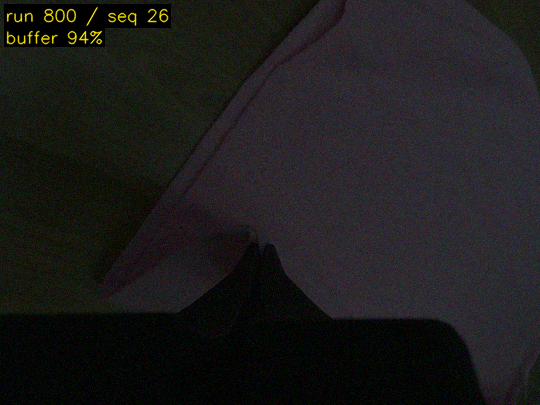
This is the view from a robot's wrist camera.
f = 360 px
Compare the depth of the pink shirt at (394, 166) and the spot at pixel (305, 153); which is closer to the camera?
The spot at pixel (305, 153)
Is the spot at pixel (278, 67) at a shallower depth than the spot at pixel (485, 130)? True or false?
True
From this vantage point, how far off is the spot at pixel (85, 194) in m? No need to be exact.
0.17 m
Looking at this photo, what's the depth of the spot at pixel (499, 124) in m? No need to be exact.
0.34 m
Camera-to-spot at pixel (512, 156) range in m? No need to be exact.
0.36 m
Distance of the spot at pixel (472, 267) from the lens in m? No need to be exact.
0.38 m
